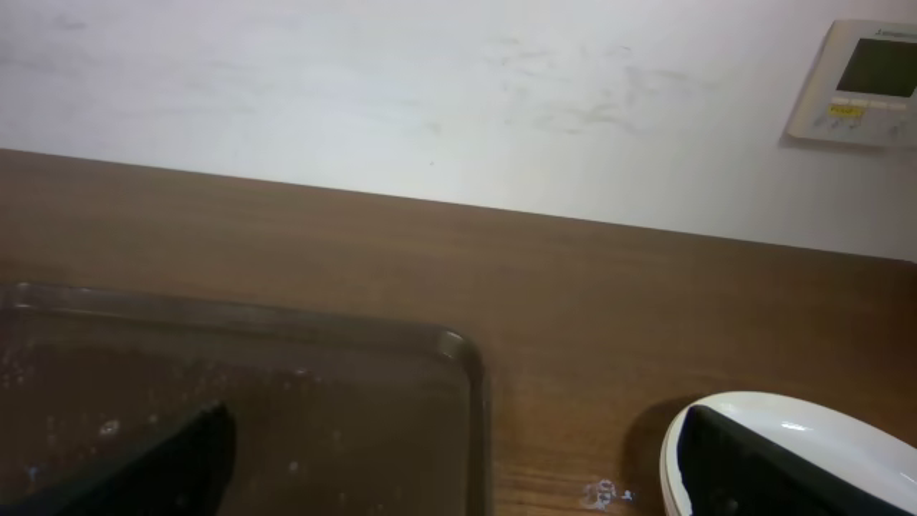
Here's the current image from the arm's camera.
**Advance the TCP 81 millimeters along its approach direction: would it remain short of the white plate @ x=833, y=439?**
yes

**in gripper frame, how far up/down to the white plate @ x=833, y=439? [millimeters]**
165 millimeters down

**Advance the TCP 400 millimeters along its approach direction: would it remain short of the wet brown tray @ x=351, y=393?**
no

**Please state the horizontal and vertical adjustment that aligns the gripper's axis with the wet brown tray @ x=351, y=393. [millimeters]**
72 millimeters left and 147 millimeters down

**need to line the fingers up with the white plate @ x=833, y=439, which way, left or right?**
right

